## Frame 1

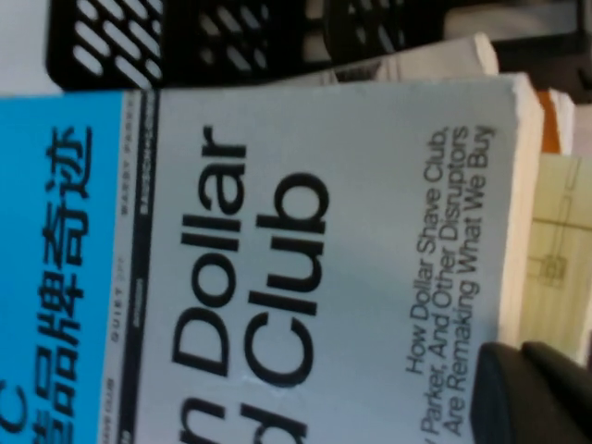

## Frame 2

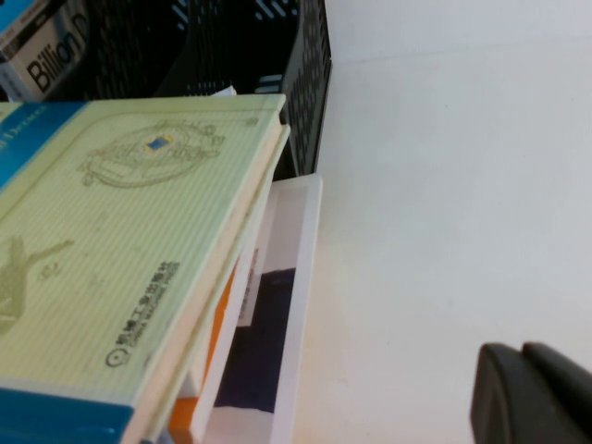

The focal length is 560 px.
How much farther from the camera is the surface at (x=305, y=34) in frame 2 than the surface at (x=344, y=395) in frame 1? 27.7 cm.
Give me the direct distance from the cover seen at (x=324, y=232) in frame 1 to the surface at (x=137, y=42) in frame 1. 24.5 cm.
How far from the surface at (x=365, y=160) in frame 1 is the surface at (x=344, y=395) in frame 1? 5.9 cm.
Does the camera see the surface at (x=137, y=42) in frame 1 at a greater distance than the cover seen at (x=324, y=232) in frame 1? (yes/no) Yes.
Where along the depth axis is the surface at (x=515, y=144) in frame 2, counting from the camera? 42.0 cm.
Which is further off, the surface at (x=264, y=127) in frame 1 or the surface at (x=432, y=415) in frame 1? The surface at (x=264, y=127) in frame 1.
